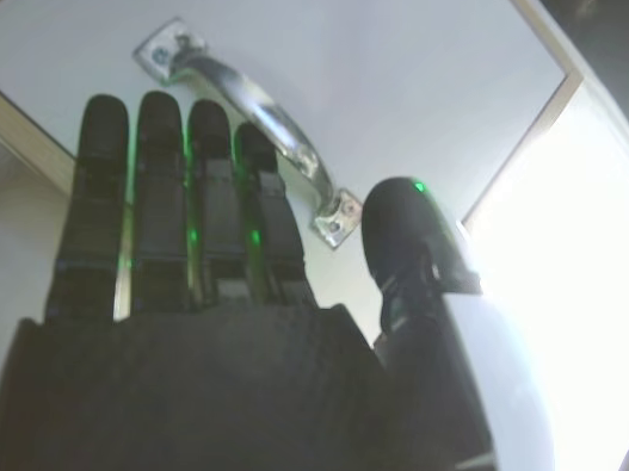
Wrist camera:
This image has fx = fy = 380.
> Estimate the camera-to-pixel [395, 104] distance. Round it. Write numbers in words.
Twenty-five centimetres
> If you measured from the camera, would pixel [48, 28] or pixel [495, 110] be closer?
Pixel [48, 28]
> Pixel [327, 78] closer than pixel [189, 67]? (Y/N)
N
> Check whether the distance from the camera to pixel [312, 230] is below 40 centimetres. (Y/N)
Y
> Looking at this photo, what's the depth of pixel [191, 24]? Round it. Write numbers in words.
Twenty-one centimetres
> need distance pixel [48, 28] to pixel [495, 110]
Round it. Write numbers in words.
Twenty-seven centimetres
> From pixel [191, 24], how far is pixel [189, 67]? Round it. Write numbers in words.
Three centimetres
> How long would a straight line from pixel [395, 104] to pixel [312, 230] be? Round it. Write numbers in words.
Ten centimetres
